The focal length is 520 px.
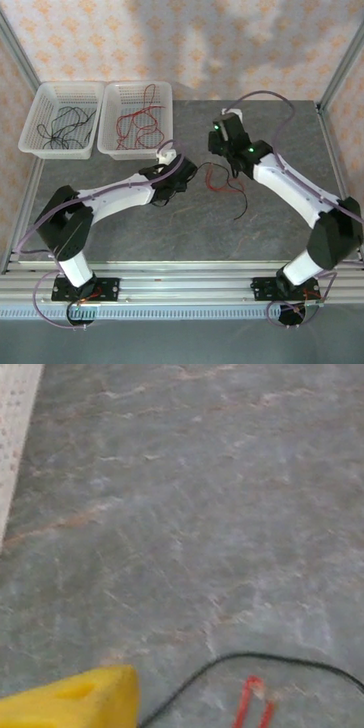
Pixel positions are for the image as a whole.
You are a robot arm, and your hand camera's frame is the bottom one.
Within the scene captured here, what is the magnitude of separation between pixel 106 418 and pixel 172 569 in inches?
5.21

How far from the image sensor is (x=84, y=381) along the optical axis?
16.16 inches

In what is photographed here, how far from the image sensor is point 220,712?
30.2cm

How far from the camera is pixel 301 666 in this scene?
0.299 meters

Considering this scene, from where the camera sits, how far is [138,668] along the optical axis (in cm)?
32.1

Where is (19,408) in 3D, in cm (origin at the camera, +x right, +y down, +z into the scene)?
(-11.1, -9.5, 36.9)

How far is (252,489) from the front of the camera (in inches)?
13.58

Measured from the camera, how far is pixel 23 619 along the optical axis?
350 millimetres

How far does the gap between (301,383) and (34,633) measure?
0.814 ft

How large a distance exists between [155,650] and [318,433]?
0.590ft

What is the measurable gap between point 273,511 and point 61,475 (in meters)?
0.155

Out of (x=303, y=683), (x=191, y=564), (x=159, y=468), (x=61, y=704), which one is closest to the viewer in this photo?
(x=61, y=704)

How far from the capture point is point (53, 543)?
1.196ft

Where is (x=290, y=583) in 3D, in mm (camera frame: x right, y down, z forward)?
(67, 23, 317)

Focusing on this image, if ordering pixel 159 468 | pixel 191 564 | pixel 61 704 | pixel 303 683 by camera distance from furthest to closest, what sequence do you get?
pixel 159 468 → pixel 191 564 → pixel 303 683 → pixel 61 704

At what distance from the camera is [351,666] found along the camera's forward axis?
29.2cm

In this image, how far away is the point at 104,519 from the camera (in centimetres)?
36.2

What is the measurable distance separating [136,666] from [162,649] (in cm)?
1.7

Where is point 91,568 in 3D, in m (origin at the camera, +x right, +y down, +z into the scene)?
(-0.057, 0.014, 0.352)

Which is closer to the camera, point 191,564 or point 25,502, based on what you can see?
point 191,564

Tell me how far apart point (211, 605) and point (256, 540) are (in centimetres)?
5.0

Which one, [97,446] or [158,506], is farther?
[97,446]
